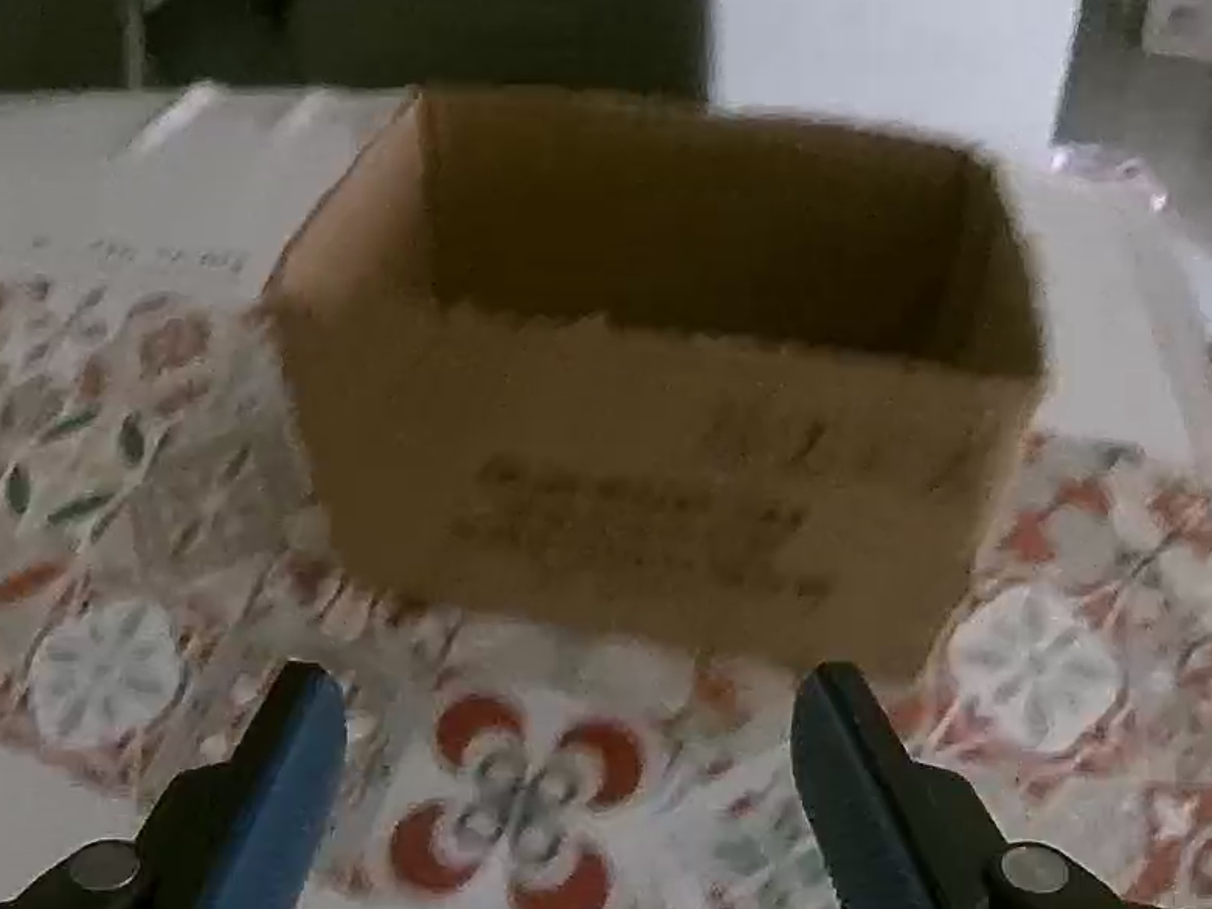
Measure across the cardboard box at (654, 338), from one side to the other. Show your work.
Physical size ≈ 19.9 cm
Edge pixels: (609, 628), (691, 110)
Size in pixels = √((691 − 609)² + (628 − 110)²) = 524 px
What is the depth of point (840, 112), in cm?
140.1
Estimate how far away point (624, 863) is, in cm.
29.1
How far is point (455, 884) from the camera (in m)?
0.287
